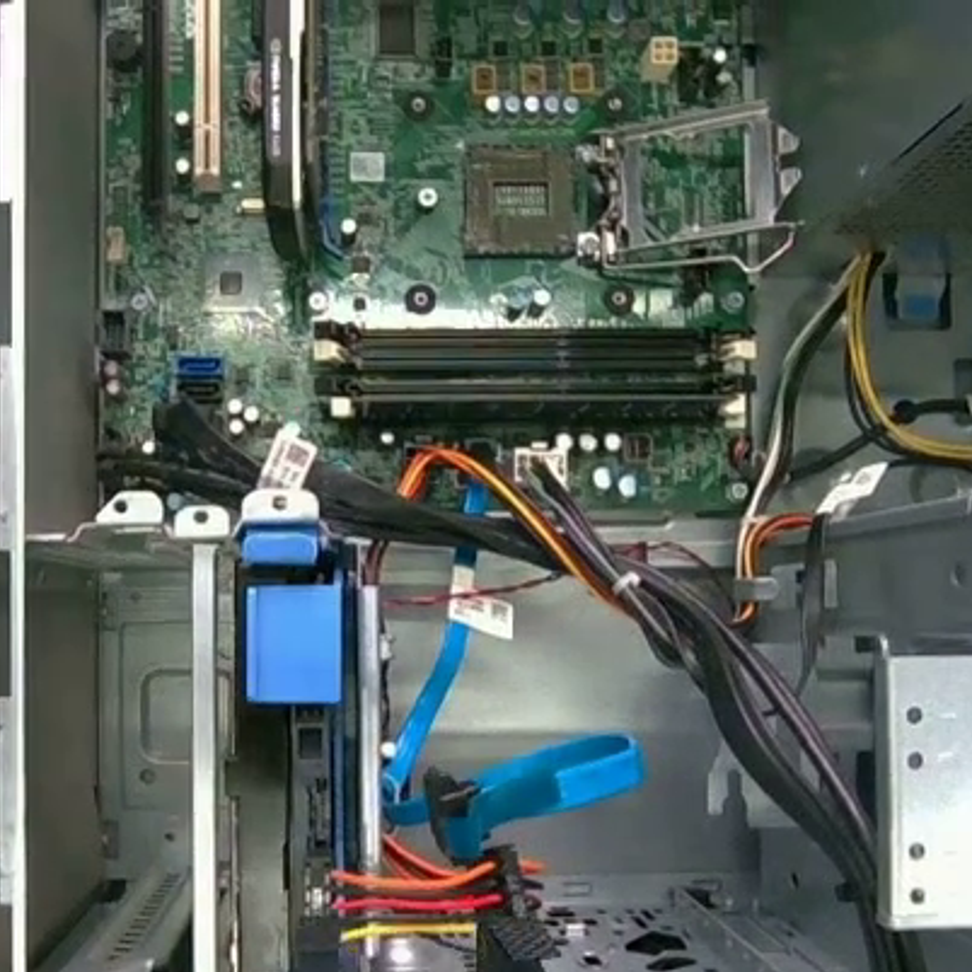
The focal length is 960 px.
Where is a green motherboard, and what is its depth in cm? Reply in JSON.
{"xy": [441, 296], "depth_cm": 36.2}
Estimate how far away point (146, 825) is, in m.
0.369
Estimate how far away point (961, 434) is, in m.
0.367
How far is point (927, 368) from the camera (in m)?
0.371
